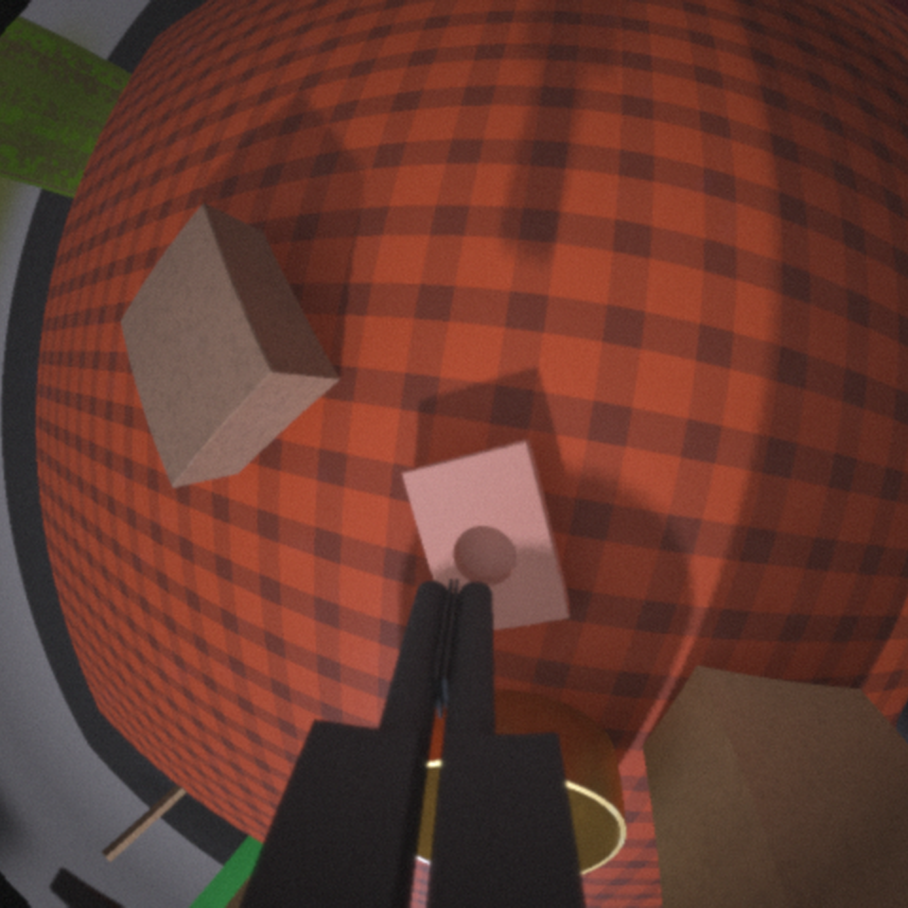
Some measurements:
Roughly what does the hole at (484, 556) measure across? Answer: 1 inch
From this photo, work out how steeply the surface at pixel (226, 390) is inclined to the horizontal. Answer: 0 degrees
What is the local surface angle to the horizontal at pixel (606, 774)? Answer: 87 degrees
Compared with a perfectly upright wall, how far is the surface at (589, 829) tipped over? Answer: 3 degrees
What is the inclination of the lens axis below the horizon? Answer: 73 degrees
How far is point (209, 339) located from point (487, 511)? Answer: 5 inches
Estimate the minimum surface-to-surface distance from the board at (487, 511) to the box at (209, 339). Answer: 2 inches
